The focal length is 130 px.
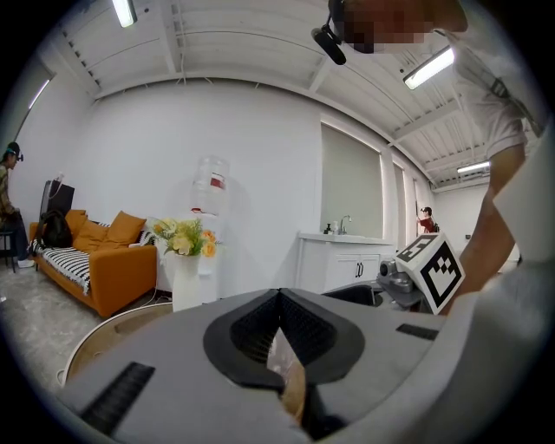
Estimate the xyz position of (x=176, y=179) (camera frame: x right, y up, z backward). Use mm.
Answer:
(-1010, 417, -1075)

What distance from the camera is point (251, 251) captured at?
1.223 meters

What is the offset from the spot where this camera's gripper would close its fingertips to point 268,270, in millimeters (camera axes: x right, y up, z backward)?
(-109, -424, -1142)

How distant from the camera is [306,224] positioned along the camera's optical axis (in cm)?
138.9

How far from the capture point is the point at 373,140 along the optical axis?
188.2 centimetres

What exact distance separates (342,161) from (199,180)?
1.884 m

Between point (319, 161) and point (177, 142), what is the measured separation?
166.2cm

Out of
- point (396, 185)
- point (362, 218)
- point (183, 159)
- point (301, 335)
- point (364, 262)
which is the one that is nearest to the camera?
point (301, 335)

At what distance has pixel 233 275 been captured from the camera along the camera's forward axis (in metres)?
1.162

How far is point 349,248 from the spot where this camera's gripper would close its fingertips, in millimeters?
989

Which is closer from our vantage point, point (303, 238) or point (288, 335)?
point (288, 335)

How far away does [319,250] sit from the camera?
1004 millimetres

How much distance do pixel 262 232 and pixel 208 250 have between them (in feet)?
3.147

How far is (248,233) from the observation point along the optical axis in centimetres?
122.9

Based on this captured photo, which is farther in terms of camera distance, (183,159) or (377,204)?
(377,204)

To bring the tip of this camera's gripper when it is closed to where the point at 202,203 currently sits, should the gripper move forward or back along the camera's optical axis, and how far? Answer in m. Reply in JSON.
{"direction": "forward", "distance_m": 0.794}

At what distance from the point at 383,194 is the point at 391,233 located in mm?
734

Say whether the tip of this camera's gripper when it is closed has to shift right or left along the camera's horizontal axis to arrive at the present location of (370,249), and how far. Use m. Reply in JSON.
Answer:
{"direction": "right", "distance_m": 0.805}

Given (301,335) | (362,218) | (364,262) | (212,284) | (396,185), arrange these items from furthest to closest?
(396,185) → (362,218) → (364,262) → (212,284) → (301,335)

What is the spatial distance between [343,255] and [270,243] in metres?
0.679

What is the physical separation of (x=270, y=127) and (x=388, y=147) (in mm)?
2515

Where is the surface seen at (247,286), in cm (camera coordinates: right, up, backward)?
(-30.2, -63.2, -118.7)

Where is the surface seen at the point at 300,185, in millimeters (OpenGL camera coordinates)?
(242, 407, -1407)

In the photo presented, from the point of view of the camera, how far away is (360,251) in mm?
967

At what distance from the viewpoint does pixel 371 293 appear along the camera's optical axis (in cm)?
15.5

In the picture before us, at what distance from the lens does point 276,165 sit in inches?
53.18

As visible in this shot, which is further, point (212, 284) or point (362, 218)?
point (362, 218)
